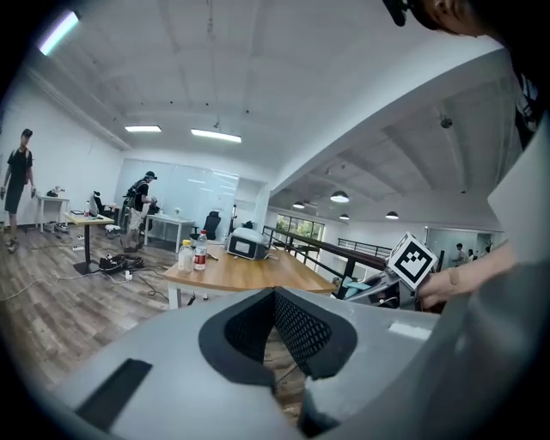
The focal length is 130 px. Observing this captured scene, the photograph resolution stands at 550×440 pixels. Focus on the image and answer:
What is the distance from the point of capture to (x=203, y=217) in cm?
363.6

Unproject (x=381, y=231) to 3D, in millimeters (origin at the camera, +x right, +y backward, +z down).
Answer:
(5389, -5532, 517)

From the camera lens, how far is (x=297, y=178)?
268.5 cm

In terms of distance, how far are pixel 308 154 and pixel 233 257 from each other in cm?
187.7

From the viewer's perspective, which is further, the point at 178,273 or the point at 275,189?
the point at 275,189

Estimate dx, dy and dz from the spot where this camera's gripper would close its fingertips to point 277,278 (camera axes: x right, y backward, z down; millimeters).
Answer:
(5, -677, 313)

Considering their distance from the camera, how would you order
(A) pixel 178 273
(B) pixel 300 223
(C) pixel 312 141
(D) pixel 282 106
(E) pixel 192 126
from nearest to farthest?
(A) pixel 178 273 < (C) pixel 312 141 < (D) pixel 282 106 < (E) pixel 192 126 < (B) pixel 300 223

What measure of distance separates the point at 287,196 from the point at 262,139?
3419 mm

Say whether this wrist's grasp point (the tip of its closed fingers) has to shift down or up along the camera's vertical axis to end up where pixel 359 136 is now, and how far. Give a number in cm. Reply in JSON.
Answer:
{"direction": "up", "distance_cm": 95.4}

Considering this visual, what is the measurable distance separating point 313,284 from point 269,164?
4104 mm

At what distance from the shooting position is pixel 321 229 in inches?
282.08

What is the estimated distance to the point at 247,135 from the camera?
139.91 inches

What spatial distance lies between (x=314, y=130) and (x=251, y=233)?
76.75 inches

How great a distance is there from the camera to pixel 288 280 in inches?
30.95

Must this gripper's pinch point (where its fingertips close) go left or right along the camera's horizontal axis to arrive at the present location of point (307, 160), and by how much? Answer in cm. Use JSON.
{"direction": "right", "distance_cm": 51.0}

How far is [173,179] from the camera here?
3376mm

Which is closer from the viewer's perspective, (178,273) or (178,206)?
(178,273)

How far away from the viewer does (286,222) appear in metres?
6.838

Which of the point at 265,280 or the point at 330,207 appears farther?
the point at 330,207

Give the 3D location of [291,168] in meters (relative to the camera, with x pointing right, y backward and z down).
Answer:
(0.355, -2.649, -1.127)

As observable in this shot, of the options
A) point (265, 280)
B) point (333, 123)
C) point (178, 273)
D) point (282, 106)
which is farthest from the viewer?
point (282, 106)

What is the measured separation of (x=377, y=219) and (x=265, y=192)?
578.1 centimetres

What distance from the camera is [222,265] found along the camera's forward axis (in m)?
0.821

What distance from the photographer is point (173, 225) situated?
3.422m

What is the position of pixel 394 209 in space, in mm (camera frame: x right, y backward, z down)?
(5670, -4860, -580)

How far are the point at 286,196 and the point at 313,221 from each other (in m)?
2.022

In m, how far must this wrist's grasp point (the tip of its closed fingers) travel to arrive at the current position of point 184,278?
0.664
